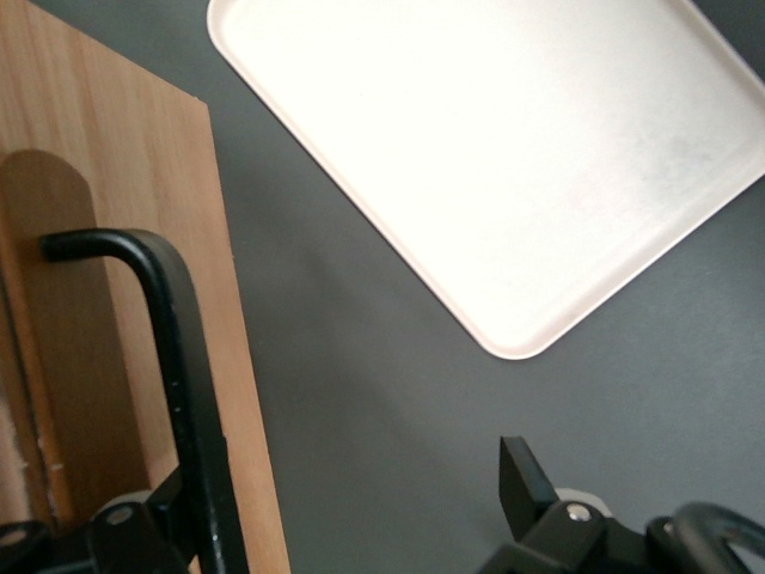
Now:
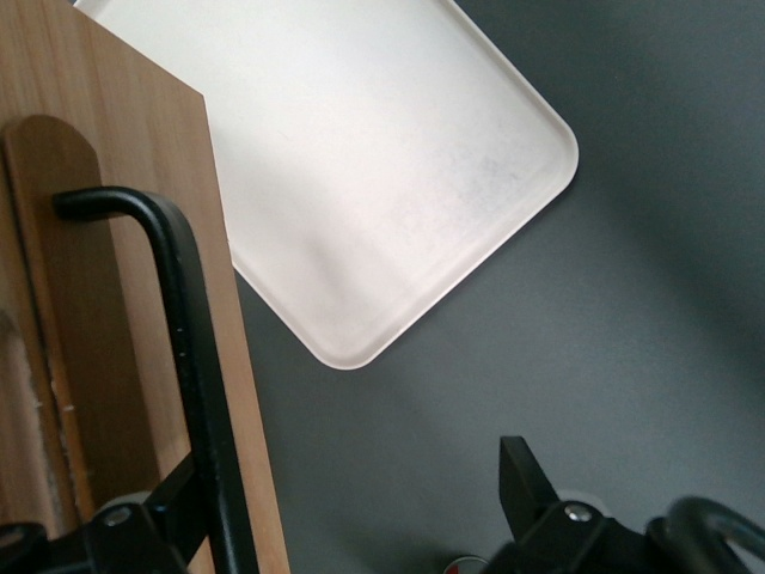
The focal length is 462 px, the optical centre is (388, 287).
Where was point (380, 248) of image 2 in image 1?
[555, 232]
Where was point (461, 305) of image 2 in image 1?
[639, 293]
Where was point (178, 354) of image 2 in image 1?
on the gripper
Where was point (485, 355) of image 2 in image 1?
[662, 346]
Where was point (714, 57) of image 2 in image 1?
out of view
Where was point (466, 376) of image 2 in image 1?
[640, 367]
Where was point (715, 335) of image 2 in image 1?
out of view
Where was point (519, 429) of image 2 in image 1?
[694, 424]
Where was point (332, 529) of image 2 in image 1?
[485, 524]
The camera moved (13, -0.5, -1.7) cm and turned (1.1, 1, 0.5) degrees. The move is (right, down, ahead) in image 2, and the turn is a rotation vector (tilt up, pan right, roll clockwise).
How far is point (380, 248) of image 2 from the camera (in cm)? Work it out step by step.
Match in image 1: (555, 232)
Lens distortion: small
Without the rotation = (555, 232) rotated by (-1.1, -1, -0.5) degrees = (545, 240)
Parallax in x = 545 - 380 = 165 px
Pixels from centre = 545 - 388 = 157 px
Depth = (focal length · move right - pixels from centre · move ahead) / parallax = (462 · 13 - 157 · (-1.7)) / 165 = (6006 - (-266.9)) / 165 = 6272.9 / 165 = 38.0 cm
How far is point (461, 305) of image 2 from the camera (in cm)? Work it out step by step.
Match in image 1: (639, 293)
Lens distortion: small
Without the rotation = (639, 293) rotated by (-1.1, -1, -0.5) degrees = (629, 300)
Parallax in x = 629 - 461 = 168 px
Pixels from centre = 629 - 388 = 241 px
Depth = (focal length · move right - pixels from centre · move ahead) / parallax = (462 · 13 - 241 · (-1.7)) / 168 = (6006 - (-409.7)) / 168 = 6415.7 / 168 = 38.2 cm
